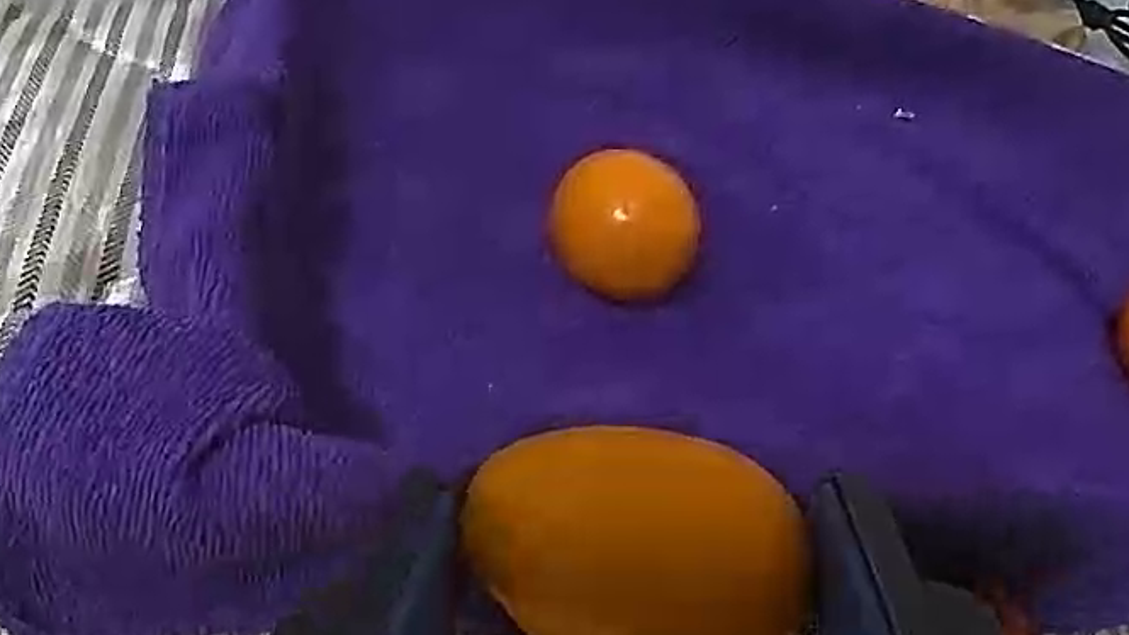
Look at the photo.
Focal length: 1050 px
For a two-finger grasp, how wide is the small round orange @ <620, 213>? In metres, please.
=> 0.032
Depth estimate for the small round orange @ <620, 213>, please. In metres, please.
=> 0.213
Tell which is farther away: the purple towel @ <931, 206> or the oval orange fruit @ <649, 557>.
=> purple towel
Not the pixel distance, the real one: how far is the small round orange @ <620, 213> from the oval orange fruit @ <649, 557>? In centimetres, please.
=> 11.5
